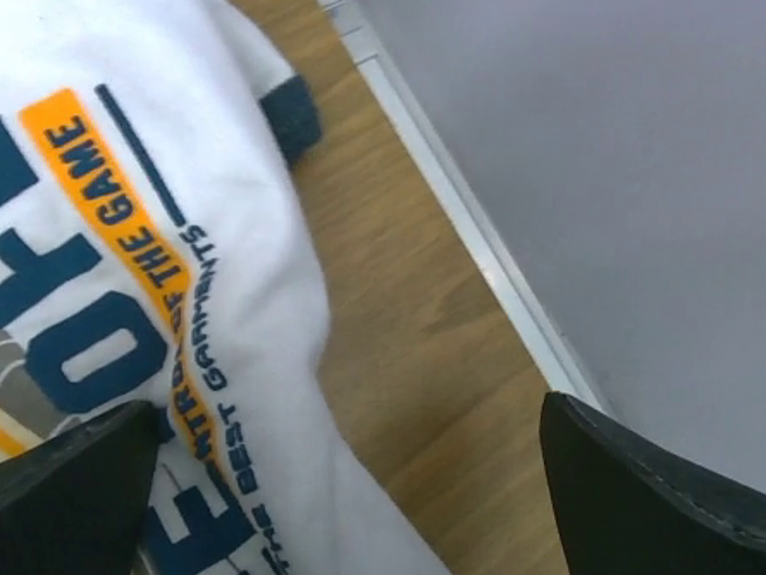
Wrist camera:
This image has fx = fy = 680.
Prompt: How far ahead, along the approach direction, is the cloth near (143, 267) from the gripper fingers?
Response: 0.018 m

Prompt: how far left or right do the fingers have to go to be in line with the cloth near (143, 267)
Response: 0.041 m to the left

